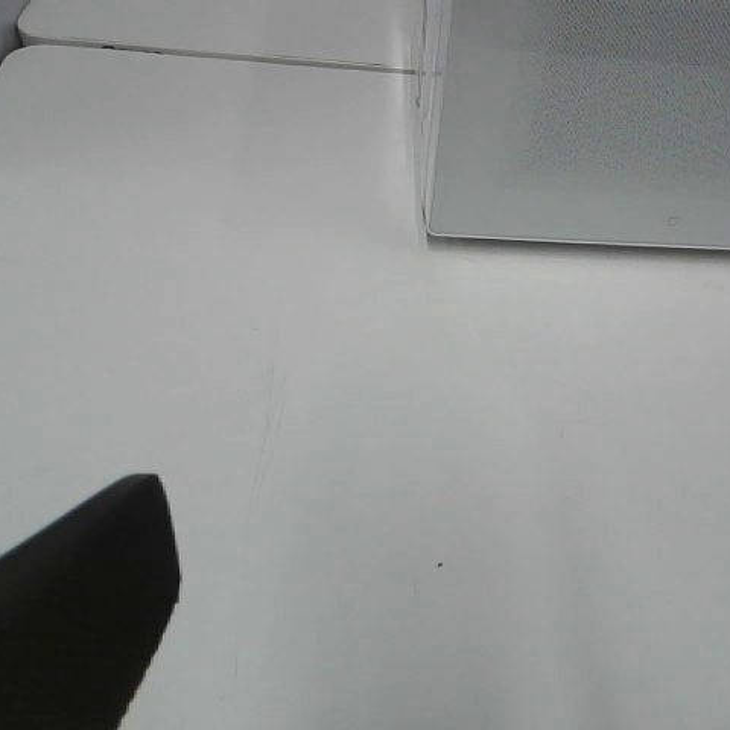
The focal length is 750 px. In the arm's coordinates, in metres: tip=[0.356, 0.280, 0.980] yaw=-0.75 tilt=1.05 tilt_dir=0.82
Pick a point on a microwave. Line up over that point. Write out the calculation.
Microwave: pixel (679, 122)
Going straight down, the gripper lands: below the picture
Gap right in the picture ≈ 0.114 m
Gap up in the picture ≈ 0.297 m
Picture right, in the arm's axes = (cos(yaw), sin(yaw)) = (cos(-0.75), sin(-0.75)) = (0.732, -0.682)
Picture up, in the arm's axes = (-sin(yaw), cos(yaw)) = (0.682, 0.732)
Move = gap right · picture right + gap up · picture up = 0.114 · (0.732, -0.682) + 0.297 · (0.682, 0.732) = (0.286, 0.140) m
New position = tip + move = (0.356, 0.280) + (0.286, 0.140) = (0.642, 0.420) m
Length of the move = √(0.286² + 0.140²) = 0.318 m
Already lined up (within 0.02 m)? 0.318 ≥ 0.02, so no
